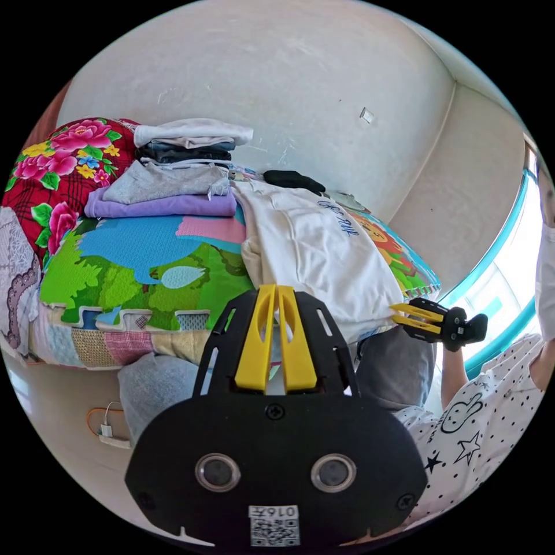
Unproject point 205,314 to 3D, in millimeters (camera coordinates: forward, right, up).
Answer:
(263, -132, -54)

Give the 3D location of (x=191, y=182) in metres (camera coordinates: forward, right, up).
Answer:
(0.407, -0.283, 0.316)

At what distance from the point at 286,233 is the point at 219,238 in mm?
167

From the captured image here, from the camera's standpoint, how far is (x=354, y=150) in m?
1.12

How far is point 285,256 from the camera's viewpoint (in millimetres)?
332

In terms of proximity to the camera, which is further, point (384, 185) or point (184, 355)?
point (384, 185)

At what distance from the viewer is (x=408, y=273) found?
2.062 ft

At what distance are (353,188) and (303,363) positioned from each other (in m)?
1.92

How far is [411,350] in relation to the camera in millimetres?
470

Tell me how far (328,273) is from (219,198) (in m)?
0.37

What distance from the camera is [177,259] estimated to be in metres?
0.29

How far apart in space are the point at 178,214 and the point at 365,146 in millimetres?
1704

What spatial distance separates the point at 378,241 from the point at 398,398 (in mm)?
736

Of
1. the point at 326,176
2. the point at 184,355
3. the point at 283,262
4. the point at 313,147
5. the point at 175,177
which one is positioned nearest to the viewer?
the point at 184,355

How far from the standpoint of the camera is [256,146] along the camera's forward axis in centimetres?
96.2

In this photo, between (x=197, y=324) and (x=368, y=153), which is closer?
(x=197, y=324)

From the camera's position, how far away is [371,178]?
1.42 metres

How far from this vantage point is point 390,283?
0.45 m

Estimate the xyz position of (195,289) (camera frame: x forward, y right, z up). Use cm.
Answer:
(26.8, -15.4, -1.1)

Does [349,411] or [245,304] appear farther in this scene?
[245,304]

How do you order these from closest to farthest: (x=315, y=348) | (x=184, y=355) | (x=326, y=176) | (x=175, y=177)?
(x=315, y=348) → (x=184, y=355) → (x=175, y=177) → (x=326, y=176)

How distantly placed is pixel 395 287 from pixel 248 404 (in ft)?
1.81

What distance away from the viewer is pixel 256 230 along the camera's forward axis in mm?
376
